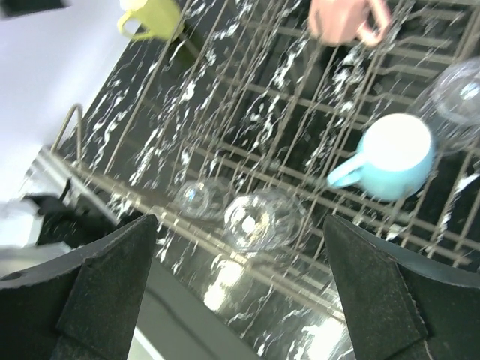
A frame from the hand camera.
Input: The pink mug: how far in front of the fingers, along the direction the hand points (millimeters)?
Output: 340 millimetres
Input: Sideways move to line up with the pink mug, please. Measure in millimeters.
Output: right: 132 millimetres
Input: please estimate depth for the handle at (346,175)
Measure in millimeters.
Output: 343 millimetres
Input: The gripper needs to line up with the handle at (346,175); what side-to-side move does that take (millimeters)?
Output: right: 123 millimetres
